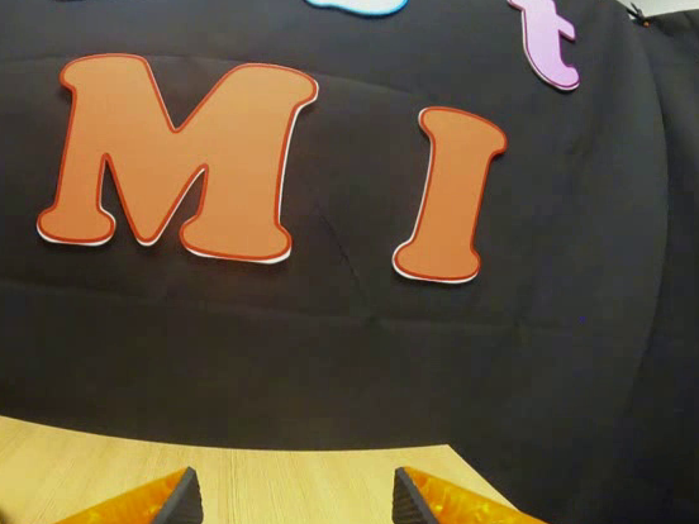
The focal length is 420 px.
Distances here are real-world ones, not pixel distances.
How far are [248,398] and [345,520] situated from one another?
260mm

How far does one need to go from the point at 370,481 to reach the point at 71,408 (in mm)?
514

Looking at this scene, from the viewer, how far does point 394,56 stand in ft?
1.786

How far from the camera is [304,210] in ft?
1.819

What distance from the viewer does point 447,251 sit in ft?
2.064

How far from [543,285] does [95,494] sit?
0.813 metres

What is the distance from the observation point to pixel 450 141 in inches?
23.32

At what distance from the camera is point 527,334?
0.713m

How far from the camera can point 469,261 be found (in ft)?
2.111

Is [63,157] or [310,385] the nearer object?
[63,157]

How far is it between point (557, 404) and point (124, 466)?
0.851 meters

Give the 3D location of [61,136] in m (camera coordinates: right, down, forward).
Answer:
(-0.371, -0.214, 0.443)

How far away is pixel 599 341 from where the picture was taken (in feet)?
2.547

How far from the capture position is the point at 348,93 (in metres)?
0.537

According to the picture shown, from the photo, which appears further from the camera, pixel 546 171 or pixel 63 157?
pixel 546 171

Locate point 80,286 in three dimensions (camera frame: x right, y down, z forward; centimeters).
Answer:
(-36.6, 2.6, 48.9)

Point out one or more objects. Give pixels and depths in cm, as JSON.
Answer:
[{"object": "light wooden table", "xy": [289, 487], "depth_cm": 54.0}]
